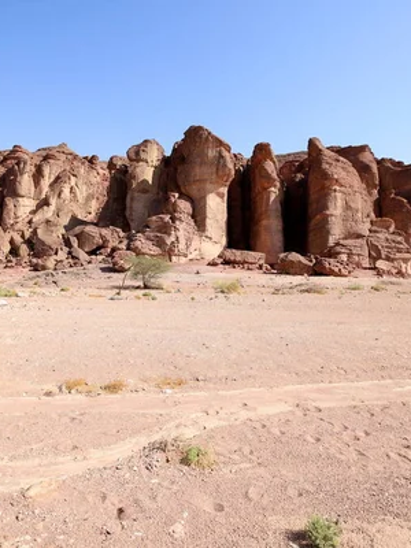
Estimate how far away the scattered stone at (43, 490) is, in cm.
331.2
